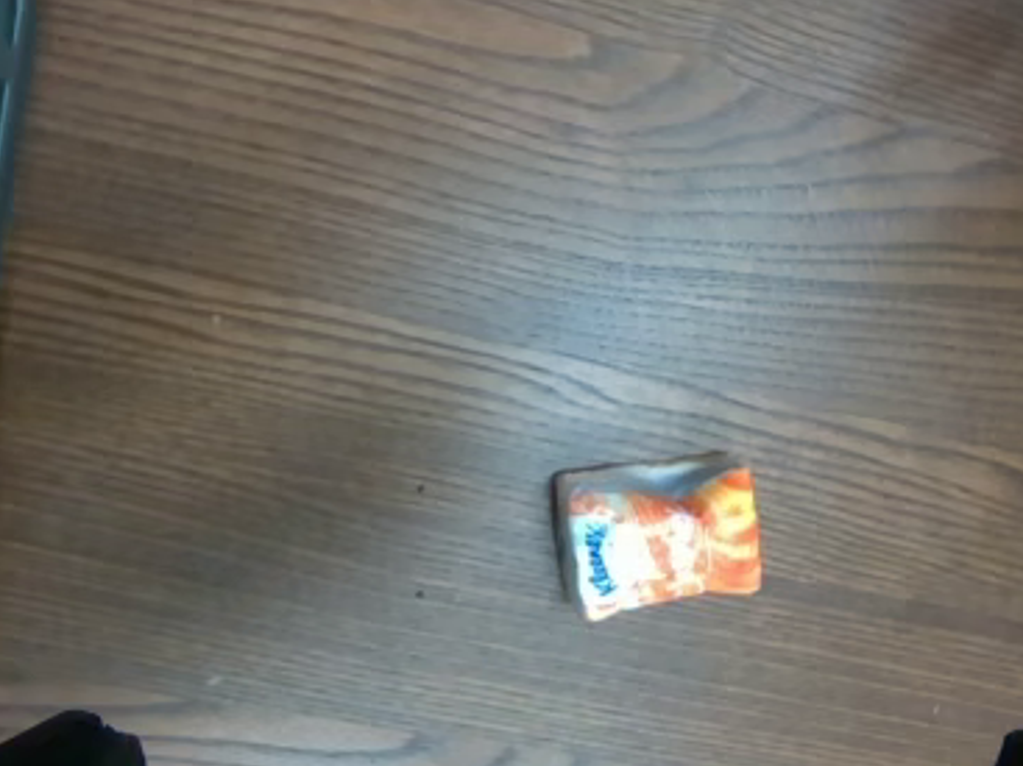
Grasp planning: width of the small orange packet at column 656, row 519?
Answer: I'd estimate 0.076 m.
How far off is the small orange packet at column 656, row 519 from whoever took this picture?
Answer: The small orange packet at column 656, row 519 sits about 0.341 m away.
